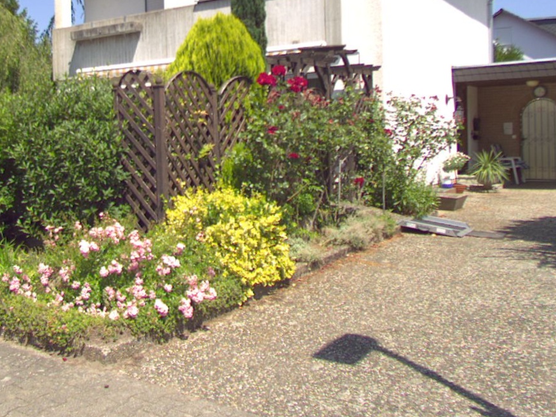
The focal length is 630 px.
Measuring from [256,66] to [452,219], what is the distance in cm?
489

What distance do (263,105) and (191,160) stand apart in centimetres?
126

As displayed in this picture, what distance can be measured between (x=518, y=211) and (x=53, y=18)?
11.3 meters

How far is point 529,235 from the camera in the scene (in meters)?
9.03

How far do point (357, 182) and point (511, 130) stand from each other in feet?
28.5

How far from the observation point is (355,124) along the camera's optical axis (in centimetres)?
797

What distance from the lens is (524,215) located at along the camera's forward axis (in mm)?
11099

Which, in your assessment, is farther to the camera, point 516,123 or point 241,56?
point 516,123

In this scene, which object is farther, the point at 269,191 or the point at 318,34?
the point at 318,34

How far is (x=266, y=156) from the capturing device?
6731 mm

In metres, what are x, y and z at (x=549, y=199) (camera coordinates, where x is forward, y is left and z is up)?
(13.49, -5.08, 0.23)

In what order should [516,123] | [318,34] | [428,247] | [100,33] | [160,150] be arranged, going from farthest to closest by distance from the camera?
[516,123] > [100,33] > [318,34] > [428,247] > [160,150]

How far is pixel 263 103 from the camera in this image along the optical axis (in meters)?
7.20

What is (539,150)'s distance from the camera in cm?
1735

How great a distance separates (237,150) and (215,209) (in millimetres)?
1684

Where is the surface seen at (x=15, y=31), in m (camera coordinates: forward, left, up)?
(14.98, 6.65, 4.36)

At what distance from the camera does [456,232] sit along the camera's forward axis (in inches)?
351

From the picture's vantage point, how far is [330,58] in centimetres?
904

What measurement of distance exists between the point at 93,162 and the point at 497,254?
4.47 metres

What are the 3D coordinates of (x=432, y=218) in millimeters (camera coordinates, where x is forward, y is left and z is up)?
(9717, -2133, -103)

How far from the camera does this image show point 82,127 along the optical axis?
5.96 metres

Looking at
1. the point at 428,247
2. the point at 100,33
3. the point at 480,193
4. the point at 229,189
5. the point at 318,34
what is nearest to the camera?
the point at 229,189

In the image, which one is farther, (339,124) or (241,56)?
(339,124)
